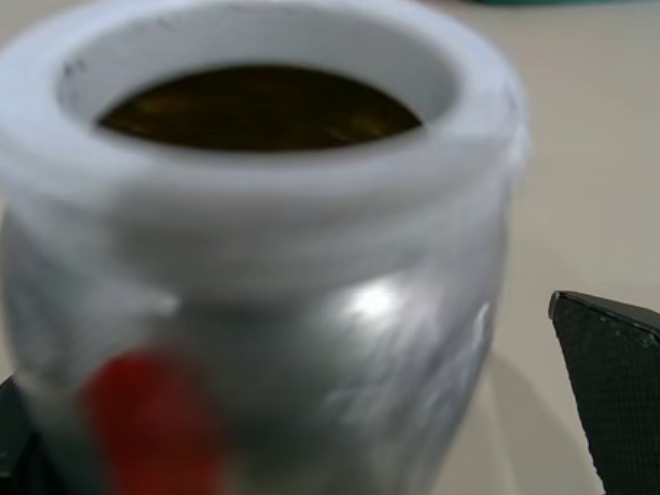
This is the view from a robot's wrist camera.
depth to the surface at (183, 385): 6 cm.
depth at the surface at (106, 360): 6 cm.
the surface at (106, 360) / the surface at (644, 392) distance: 7 cm.
the surface at (169, 179) z distance from camera: 7 cm.
